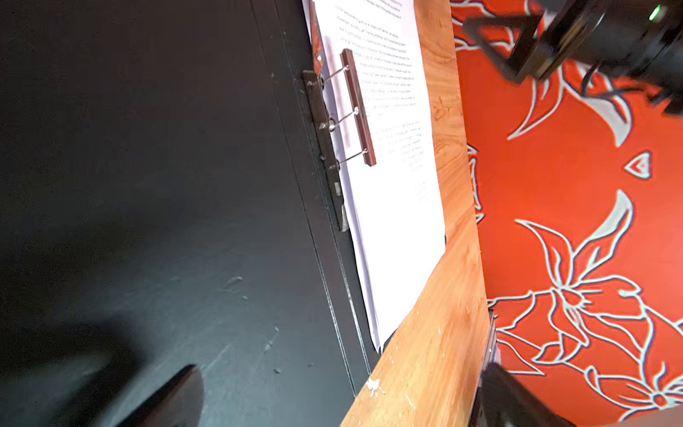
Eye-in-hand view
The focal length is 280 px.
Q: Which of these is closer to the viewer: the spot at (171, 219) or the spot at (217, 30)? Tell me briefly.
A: The spot at (171, 219), I think.
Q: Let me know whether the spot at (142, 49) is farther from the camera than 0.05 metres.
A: yes
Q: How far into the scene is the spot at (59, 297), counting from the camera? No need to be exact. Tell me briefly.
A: 0.08 metres.
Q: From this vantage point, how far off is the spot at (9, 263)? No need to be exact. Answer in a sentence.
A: It's 0.08 metres away.
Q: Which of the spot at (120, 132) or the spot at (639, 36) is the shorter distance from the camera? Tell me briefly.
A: Going with the spot at (120, 132).
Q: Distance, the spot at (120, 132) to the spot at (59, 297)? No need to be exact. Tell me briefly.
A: approx 0.05 metres
